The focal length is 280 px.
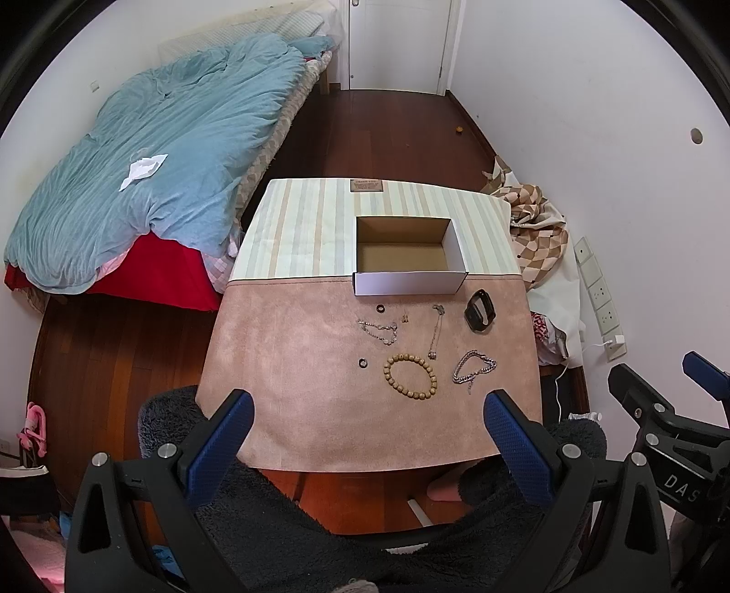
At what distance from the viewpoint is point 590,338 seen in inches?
29.13

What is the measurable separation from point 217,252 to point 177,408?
346mm

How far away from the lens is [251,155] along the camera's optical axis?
588 mm

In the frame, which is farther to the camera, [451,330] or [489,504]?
[451,330]

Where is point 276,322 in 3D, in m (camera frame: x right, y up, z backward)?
(-0.148, -0.022, -0.446)

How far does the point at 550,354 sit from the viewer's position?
803 millimetres

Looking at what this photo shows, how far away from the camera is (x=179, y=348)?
86.1 centimetres

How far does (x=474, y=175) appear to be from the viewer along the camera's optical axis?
4.444ft

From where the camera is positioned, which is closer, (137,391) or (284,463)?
(284,463)

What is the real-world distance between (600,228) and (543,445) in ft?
3.256

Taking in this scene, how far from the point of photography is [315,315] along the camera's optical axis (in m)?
0.455

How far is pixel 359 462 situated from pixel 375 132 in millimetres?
1777

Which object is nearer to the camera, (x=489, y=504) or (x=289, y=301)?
(x=489, y=504)

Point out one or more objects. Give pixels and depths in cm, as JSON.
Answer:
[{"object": "bed", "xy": [151, 183], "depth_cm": 39.9}]

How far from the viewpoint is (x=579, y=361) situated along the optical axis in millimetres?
713

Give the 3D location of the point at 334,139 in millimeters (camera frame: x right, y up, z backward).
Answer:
(-193, 1024, -1461)

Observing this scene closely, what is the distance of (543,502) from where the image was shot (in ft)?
0.189

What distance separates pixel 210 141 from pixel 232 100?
1.060ft
